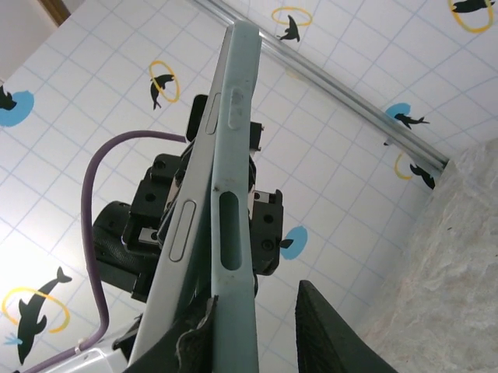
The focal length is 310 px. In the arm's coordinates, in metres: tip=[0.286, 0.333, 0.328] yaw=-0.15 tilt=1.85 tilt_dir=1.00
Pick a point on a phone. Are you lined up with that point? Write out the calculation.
Phone: at (184, 221)
Where the gripper would land if lowered straight down: below the picture
Gap right in the picture ≈ 0.005 m
Gap up in the picture ≈ 0.008 m
Picture right, in the arm's axes = (cos(yaw), sin(yaw)) = (cos(-0.15), sin(-0.15)) = (0.989, -0.149)
Picture up, in the arm's axes = (-sin(yaw), cos(yaw)) = (0.149, 0.989)
Move = gap right × picture right + gap up × picture up = 0.005 × (0.989, -0.149) + 0.008 × (0.149, 0.989) = (0.006, 0.007) m
Goal = tip + move = (0.286, 0.333) + (0.006, 0.007) = (0.292, 0.340) m
Distance to move = √(0.006² + 0.007²) = 0.009 m
Lined up (within 0.02 m)? 0.009 < 0.02, so yes
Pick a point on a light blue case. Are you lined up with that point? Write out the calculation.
Light blue case: at (233, 163)
Where the gripper would land if lowered straight down: below the picture
Gap right in the picture ≈ 0.031 m
Gap up in the picture ≈ 0.009 m
Picture right, in the arm's axes = (cos(yaw), sin(yaw)) = (cos(-0.15), sin(-0.15)) = (0.989, -0.149)
Picture up, in the arm's axes = (-sin(yaw), cos(yaw)) = (0.149, 0.989)
Move = gap right × picture right + gap up × picture up = 0.031 × (0.989, -0.149) + 0.009 × (0.149, 0.989) = (0.032, 0.004) m
Goal = tip + move = (0.286, 0.333) + (0.032, 0.004) = (0.318, 0.337) m
Distance to move = √(0.032² + 0.004²) = 0.032 m
Lined up (within 0.02 m)? 0.032 ≥ 0.02, so no
